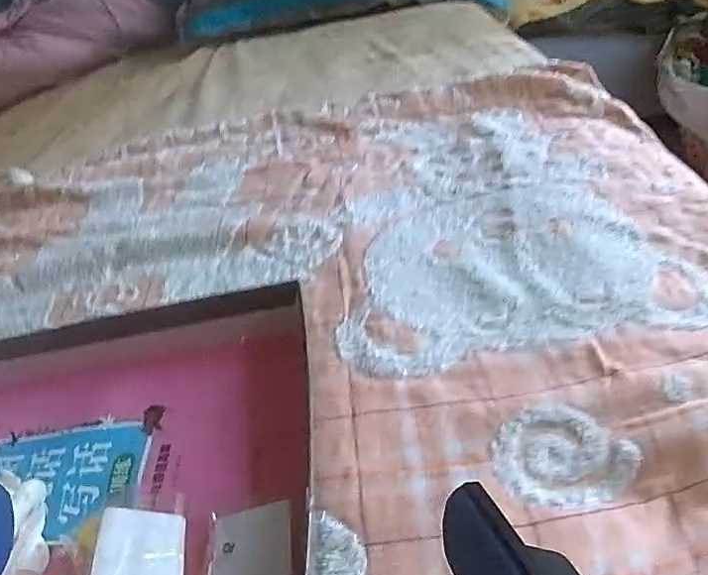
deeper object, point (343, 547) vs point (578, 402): point (578, 402)
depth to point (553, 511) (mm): 261
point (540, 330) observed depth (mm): 356
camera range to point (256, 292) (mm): 375
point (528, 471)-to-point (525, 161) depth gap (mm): 247
